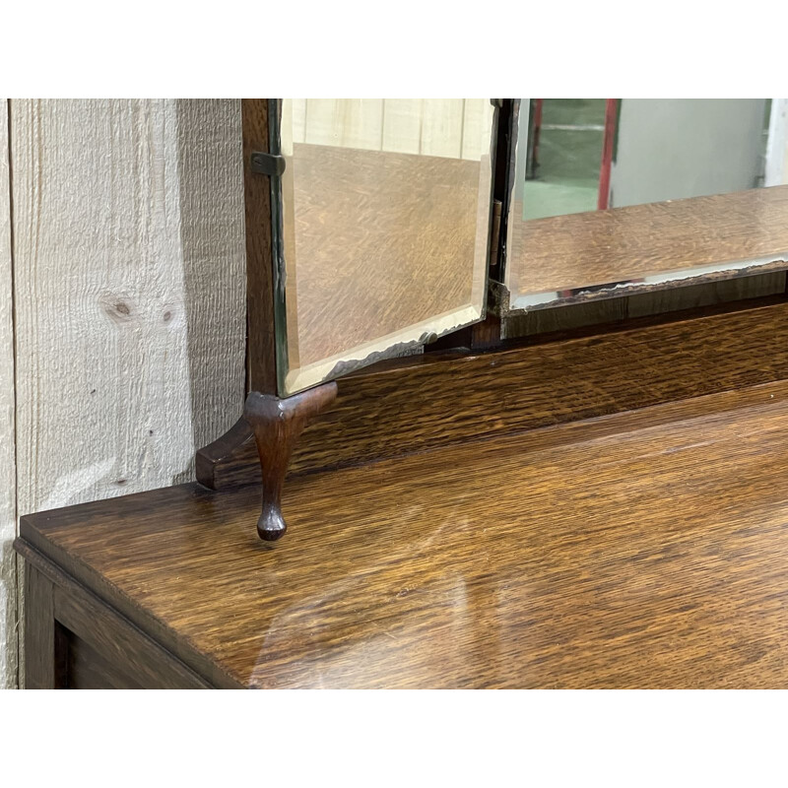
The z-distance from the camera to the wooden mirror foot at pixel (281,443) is 1.2 meters.
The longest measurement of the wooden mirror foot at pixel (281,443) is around 0.1 meters.
